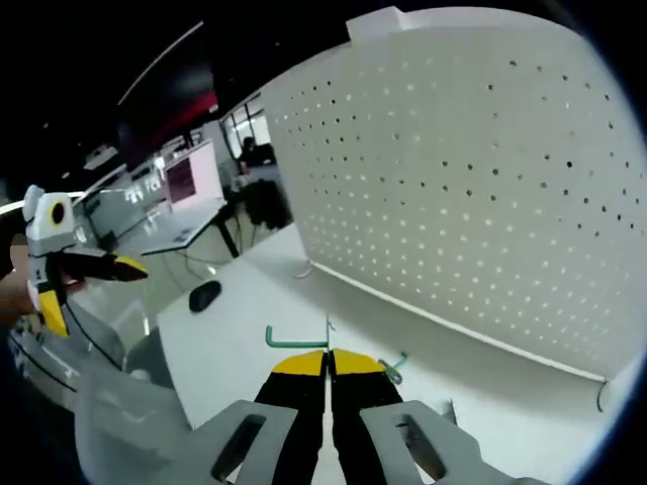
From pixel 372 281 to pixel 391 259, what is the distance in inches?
2.87

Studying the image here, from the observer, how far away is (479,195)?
0.532 ft

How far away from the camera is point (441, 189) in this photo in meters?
0.190

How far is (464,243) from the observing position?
0.200m

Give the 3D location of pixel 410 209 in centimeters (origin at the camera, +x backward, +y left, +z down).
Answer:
(-23.2, -9.7, -4.7)

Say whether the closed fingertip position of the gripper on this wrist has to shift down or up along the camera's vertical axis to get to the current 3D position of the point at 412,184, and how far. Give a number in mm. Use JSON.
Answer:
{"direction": "up", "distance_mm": 127}

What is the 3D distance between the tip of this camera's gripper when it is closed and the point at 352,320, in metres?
0.213

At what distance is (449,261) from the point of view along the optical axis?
0.744ft

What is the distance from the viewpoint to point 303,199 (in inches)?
14.71

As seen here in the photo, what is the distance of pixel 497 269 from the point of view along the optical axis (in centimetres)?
18.0

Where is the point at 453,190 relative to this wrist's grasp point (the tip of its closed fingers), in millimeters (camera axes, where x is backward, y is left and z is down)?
(-53, -114, -115)

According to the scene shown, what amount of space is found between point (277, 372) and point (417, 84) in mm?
241

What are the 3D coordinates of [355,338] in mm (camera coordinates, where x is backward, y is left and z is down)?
(-300, -42, 133)

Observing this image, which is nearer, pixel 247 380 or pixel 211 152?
pixel 247 380

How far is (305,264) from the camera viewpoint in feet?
1.596

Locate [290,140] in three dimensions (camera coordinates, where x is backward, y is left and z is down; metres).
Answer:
(-0.310, 0.059, -0.176)

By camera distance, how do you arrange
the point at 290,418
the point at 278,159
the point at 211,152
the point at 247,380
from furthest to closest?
the point at 211,152 → the point at 278,159 → the point at 247,380 → the point at 290,418

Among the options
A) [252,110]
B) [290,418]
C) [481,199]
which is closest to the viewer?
[290,418]

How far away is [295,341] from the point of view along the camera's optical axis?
1.039ft

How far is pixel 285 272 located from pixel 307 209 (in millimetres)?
168

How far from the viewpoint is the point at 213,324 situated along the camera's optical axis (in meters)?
0.374

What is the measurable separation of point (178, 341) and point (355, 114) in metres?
0.509

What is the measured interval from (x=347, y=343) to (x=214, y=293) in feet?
1.082

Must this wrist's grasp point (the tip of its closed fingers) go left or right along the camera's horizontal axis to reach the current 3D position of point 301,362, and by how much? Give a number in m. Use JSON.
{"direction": "left", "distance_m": 0.023}

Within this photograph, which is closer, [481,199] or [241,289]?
[481,199]

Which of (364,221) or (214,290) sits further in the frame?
(214,290)

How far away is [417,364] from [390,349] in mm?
45
